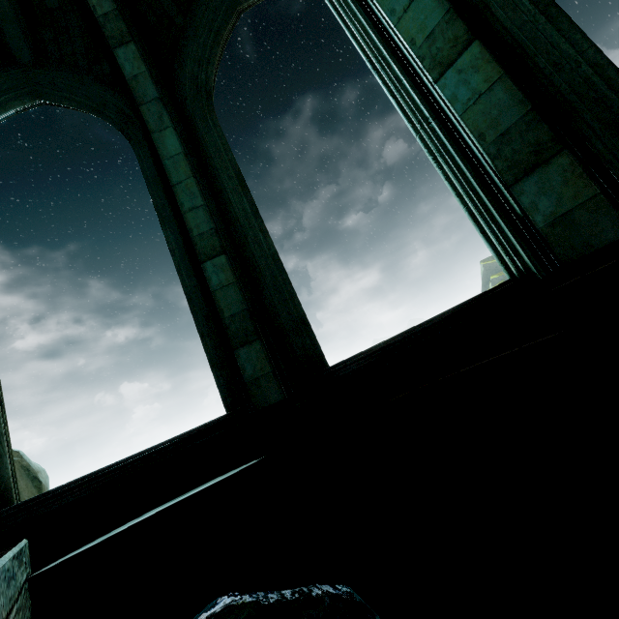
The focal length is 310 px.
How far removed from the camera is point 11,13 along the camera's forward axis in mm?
4445

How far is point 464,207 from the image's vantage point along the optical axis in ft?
10.4

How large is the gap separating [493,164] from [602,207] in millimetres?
816

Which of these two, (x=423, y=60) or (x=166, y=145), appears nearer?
(x=423, y=60)

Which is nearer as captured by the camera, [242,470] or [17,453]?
[242,470]

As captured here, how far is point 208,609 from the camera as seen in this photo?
8.77 ft

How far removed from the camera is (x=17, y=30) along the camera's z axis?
452 cm

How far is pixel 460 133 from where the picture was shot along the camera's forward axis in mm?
2840

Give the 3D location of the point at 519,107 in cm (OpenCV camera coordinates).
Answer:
(162, -155, 238)

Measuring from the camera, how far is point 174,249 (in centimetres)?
431

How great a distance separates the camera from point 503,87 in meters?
2.44

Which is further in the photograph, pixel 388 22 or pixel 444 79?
pixel 388 22

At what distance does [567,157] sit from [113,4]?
597 centimetres

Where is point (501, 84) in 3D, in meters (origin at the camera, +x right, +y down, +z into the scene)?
(1.52, -1.78, 2.44)

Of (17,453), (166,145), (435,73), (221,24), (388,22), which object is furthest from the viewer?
(17,453)

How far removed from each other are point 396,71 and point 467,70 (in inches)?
43.8

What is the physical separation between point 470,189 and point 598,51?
1.17 metres

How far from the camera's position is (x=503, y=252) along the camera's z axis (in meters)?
2.95

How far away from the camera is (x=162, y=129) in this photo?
437 cm

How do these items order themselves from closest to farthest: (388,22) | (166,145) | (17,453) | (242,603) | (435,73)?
(242,603)
(435,73)
(388,22)
(166,145)
(17,453)

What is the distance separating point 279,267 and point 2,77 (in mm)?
4912

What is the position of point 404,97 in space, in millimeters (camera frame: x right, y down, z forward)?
(1054, -2349, 3424)

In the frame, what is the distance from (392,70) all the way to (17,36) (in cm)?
547
